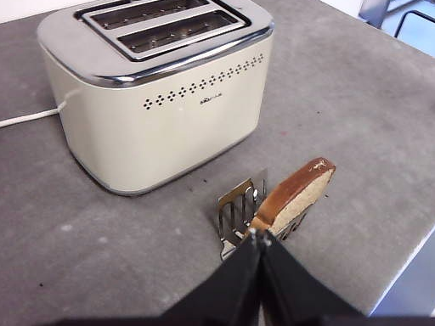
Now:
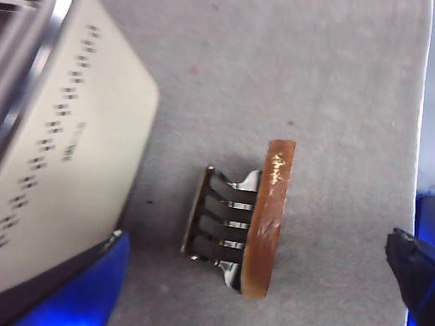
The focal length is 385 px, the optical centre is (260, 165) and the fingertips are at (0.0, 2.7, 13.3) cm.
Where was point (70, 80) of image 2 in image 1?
[235, 67]
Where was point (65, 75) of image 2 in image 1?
[235, 62]
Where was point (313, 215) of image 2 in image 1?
[307, 254]
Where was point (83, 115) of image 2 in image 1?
[224, 91]
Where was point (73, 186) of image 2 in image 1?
[190, 120]
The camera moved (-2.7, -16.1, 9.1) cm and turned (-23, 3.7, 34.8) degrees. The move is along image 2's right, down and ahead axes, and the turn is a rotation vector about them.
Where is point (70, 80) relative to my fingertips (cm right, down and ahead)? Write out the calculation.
Same point in image 1: (235, 67)
Lens distortion: small
With the camera's turn undone = (235, 67) rotated by (23, -3.7, -34.8) degrees = (89, -68)
Disparity in y = -68 - 80 = -148 px
Pixels from centre = -68 - 165 = -233 px
Depth = (focal length · move down - pixels from centre · move ahead) / disparity = (385 · (-16.1) - (-233) · 9.1) / (-148) = (-6198.5 - (-2120.3)) / (-148) = -4078.2 / (-148) = 27.6 cm
Right of the camera = (x - centre x) · depth / focal length = (70 - 260) · 27.6 / 385 = -13.6 cm
Down from the camera = (y - centre y) · depth / focal length = (80 - 165) · 27.6 / 385 = -6.1 cm
Offset = (right, down, depth) - fingertips = (-13.6, -6.1, 27.6) - (0.0, 2.7, 13.3) = (-13.6, -8.8, 14.3) cm
Between the fingers? no
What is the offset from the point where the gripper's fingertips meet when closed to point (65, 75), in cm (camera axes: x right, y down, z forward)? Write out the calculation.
Same point in image 1: (235, 62)
Lens distortion: small
With the camera's turn undone = (235, 62) rotated by (23, -3.7, -34.8) degrees = (85, -74)
Disparity in y = -74 - 75 = -149 px
Pixels from centre = -74 - 165 = -239 px
Depth = (focal length · move down - pixels from centre · move ahead) / disparity = (385 · (-16.1) - (-239) · 9.1) / (-149) = (-6198.5 - (-2174.9)) / (-149) = -4023.6 / (-149) = 27.0 cm
Right of the camera ≈ -13.5 cm
Down from the camera ≈ -6.2 cm
Offset = (right, down, depth) - fingertips = (-13.5, -6.2, 27.0) - (0.0, 2.7, 13.3) = (-13.5, -8.9, 13.7) cm
Between the fingers? no
